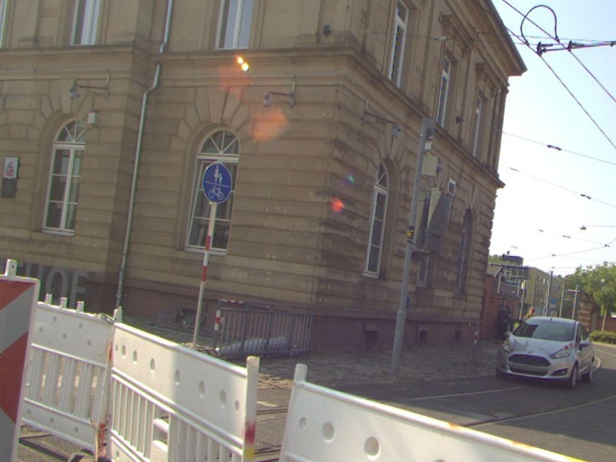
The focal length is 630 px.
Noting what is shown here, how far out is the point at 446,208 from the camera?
11.5m

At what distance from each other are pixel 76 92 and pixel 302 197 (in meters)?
5.64

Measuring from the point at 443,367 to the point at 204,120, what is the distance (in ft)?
24.5

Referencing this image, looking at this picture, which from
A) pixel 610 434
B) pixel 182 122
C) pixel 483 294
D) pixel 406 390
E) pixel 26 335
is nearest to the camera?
pixel 26 335

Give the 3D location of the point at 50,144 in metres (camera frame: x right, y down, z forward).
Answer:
(-6.17, -1.96, 16.85)

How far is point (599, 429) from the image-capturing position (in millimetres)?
7953

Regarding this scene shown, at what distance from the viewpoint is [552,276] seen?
66.9 meters

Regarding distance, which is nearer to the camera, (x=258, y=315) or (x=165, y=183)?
(x=258, y=315)

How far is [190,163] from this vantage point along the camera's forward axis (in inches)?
592

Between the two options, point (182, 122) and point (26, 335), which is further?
point (182, 122)

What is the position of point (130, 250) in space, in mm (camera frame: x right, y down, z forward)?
(-4035, 485, 15486)

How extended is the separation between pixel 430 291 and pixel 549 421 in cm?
1007

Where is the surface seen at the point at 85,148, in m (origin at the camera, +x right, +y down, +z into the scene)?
(-5.04, -1.77, 15.83)

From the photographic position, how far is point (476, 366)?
14184 millimetres

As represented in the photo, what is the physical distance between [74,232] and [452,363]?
9344mm

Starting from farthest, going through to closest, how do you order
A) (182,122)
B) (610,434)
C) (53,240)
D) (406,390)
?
(53,240), (182,122), (406,390), (610,434)

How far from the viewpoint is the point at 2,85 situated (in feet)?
57.8

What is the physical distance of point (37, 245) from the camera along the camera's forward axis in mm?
16345

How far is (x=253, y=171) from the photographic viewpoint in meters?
13.9

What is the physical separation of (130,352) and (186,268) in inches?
410

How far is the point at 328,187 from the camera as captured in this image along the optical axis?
12915 mm

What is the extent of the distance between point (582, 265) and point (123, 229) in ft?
143

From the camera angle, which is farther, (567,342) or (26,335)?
(567,342)
